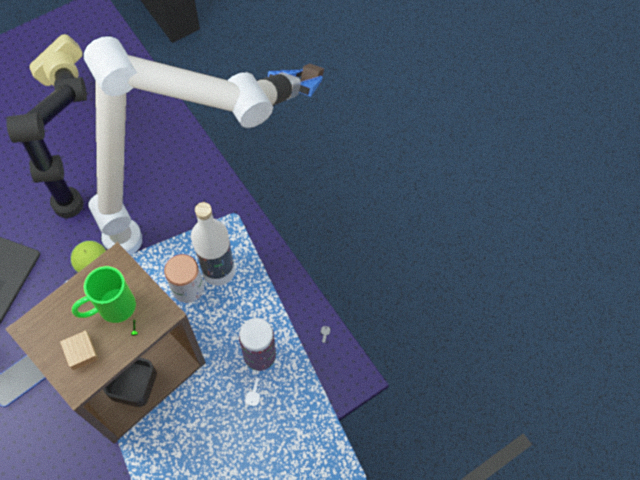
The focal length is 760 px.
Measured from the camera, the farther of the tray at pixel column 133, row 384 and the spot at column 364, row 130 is the spot at column 364, row 130.
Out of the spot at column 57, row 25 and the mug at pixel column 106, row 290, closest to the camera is the mug at pixel column 106, row 290.
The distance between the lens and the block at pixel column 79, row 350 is 1.32 m.
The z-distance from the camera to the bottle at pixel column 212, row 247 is 1.56 m.
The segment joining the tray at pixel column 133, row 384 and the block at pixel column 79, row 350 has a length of 0.32 m.
